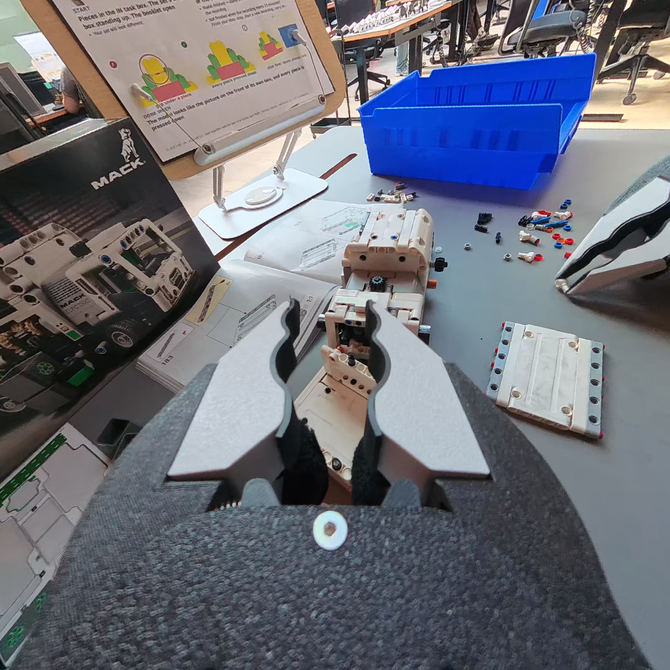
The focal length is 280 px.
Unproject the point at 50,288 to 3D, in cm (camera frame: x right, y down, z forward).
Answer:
(-25.5, -4.2, 25.1)

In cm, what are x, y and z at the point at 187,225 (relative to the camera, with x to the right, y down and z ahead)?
(-17.8, -13.1, 33.9)

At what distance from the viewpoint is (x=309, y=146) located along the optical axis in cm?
68.6

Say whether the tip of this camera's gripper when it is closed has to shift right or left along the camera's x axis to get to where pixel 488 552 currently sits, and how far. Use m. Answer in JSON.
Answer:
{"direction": "right", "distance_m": 0.026}

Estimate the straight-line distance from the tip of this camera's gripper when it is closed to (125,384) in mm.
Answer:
289

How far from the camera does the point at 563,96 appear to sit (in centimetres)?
44.5

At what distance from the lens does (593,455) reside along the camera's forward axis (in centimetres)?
19.2

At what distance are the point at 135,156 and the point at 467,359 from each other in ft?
1.224

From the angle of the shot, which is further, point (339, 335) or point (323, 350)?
point (339, 335)

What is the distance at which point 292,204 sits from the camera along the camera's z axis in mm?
502

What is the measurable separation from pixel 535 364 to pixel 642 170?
382 millimetres

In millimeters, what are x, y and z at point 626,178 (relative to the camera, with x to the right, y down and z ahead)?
(391, -209, 376)

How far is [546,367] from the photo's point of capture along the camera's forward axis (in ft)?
0.750

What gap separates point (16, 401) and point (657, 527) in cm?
48.8

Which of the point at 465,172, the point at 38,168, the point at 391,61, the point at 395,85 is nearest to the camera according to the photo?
the point at 38,168

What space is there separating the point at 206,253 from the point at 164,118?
0.161 metres

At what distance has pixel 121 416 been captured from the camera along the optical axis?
0.285 meters

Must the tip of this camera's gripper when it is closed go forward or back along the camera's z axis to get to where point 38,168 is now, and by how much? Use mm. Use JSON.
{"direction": "forward", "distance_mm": 72}

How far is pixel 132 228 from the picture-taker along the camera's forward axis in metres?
0.291

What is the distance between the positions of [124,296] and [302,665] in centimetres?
35.8

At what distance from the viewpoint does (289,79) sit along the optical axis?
0.400m

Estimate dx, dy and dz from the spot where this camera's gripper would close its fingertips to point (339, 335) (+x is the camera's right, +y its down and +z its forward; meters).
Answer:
(0.004, 0.015, 0.090)

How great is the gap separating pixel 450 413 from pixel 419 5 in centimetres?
413.1

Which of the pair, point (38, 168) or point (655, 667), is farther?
point (38, 168)

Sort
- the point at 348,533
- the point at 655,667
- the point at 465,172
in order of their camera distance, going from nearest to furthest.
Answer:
the point at 348,533
the point at 655,667
the point at 465,172

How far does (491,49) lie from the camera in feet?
12.435

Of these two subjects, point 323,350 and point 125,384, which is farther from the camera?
point 125,384
